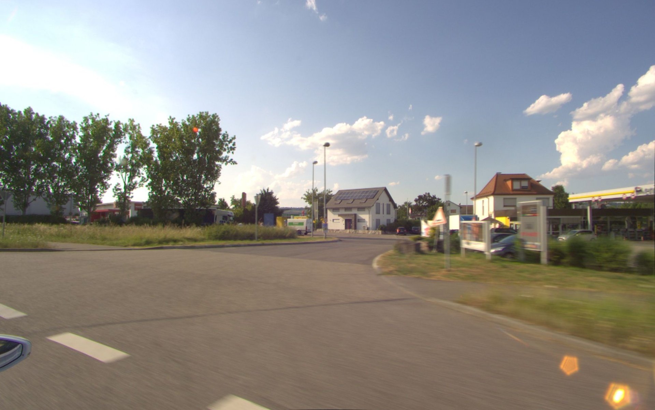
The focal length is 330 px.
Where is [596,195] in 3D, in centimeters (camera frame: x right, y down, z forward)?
(3291, -182, 4108)

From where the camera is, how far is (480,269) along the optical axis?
30.8 ft

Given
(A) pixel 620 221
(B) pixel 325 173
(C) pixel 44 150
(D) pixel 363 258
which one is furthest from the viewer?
(C) pixel 44 150

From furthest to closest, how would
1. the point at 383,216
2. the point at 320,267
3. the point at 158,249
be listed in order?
the point at 383,216 > the point at 158,249 > the point at 320,267

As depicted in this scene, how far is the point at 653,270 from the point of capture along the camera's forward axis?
9329 mm

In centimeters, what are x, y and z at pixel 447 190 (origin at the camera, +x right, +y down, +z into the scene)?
(329, -55, 918)

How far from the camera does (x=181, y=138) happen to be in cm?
4744

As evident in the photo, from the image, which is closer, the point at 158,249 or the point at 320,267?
the point at 320,267

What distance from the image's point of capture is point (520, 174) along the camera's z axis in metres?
55.9

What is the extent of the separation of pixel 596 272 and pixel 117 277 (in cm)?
1260

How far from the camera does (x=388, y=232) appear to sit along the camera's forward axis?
222 ft

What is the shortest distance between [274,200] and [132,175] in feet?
78.4

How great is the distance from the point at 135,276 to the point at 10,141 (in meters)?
62.5

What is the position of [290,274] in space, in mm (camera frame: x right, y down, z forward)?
(-1028, 1687, 9315)

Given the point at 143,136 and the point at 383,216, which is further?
the point at 383,216

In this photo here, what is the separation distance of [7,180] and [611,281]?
75405mm

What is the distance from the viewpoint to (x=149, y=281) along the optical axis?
8.04 metres

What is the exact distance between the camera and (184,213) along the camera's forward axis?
2225 inches

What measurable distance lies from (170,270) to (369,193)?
64.9 meters

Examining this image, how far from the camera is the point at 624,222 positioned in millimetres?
50226

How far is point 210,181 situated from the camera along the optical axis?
52.0m

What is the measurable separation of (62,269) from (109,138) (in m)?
56.1

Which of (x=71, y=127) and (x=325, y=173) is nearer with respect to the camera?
(x=325, y=173)
